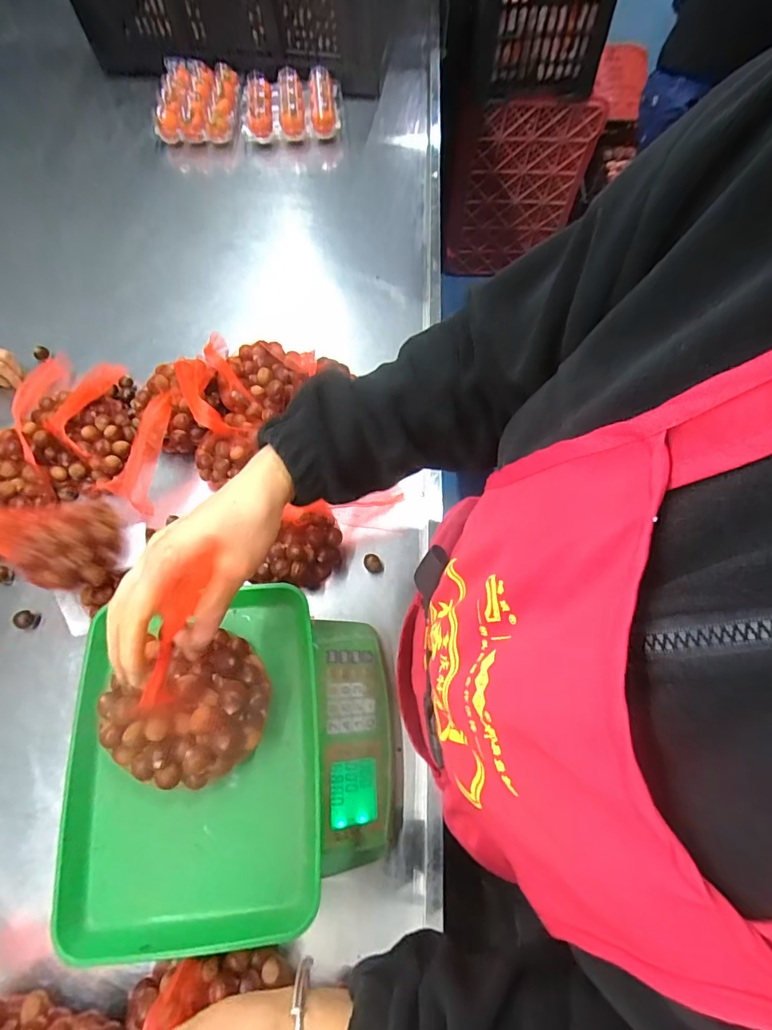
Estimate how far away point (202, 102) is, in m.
0.863
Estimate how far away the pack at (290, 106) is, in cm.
90.0
